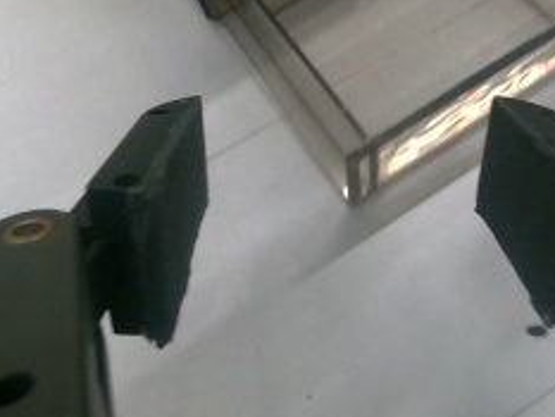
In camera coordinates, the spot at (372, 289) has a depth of 12.4 centimetres.
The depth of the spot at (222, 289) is 13.1 centimetres.
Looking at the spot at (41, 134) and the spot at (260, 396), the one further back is the spot at (41, 134).
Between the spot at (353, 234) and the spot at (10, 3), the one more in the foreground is the spot at (353, 234).
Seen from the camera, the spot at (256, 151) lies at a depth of 14.3 centimetres.
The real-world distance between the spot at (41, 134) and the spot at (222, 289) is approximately 7.6 centimetres.
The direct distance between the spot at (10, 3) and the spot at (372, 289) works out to 15.8 centimetres.
